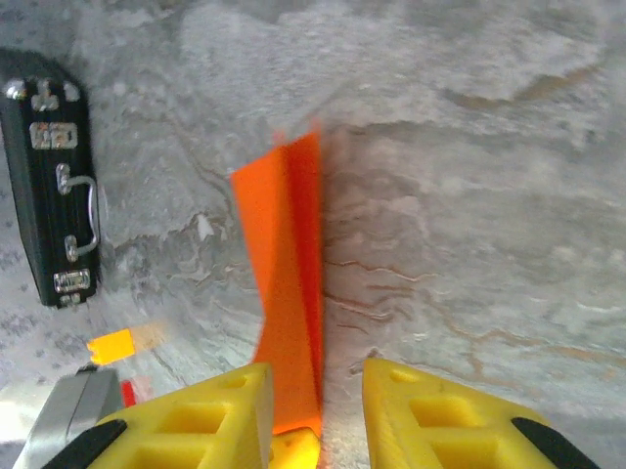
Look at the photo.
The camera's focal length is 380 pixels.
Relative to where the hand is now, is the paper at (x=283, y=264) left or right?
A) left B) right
A
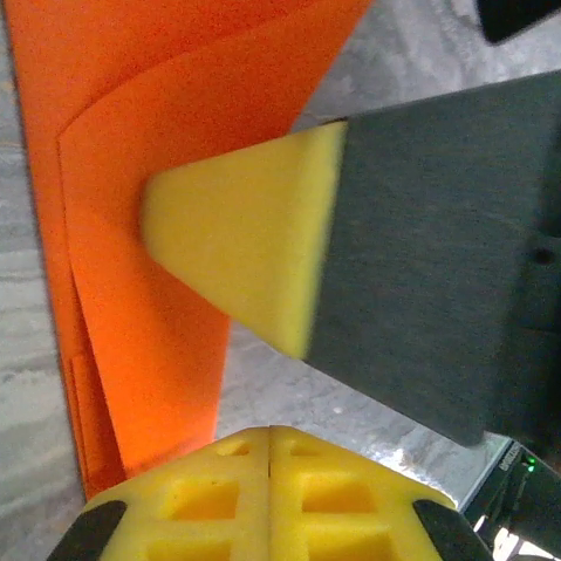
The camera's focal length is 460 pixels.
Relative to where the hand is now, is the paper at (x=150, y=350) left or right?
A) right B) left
B
